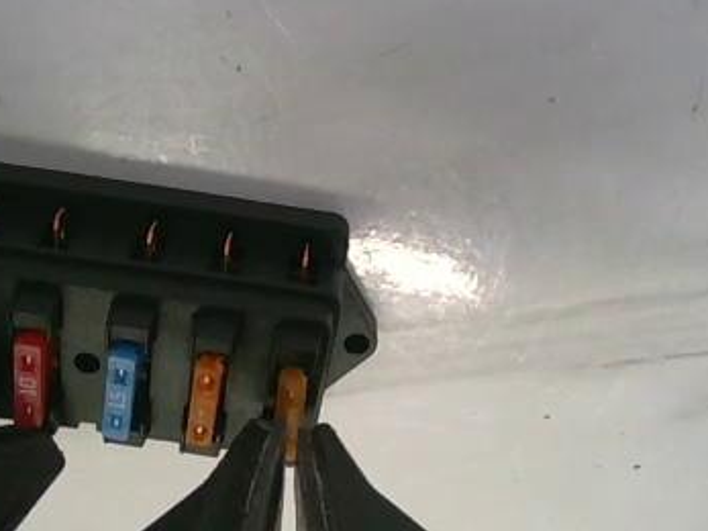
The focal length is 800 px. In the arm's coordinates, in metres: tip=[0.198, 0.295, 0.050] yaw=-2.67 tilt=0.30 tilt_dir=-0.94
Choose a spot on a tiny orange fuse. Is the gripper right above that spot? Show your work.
Tiny orange fuse: pixel (209, 368)
Going straight down, the gripper lands at: (274, 430)
Error right in the image ≈ -0.012 m
Error up in the image ≈ 0.012 m
Image right, in the arm's axes = (cos(yaw), sin(yaw)) = (cos(-2.67), sin(-2.67)) = (-0.891, -0.454)
Image up, in the arm's axes = (-sin(yaw), cos(yaw)) = (0.454, -0.891)
Move = error right × image right + error up × image up = -0.012 × (-0.891, -0.454) + 0.012 × (0.454, -0.891) = (0.016, -0.005) m
Goal = tip + move = (0.198, 0.295) + (0.016, -0.005) = (0.214, 0.290) m
Distance to move = √(0.016² + (-0.005)²) = 0.017 m
Lined up (within 0.02 m)? 0.017 < 0.02, so yes
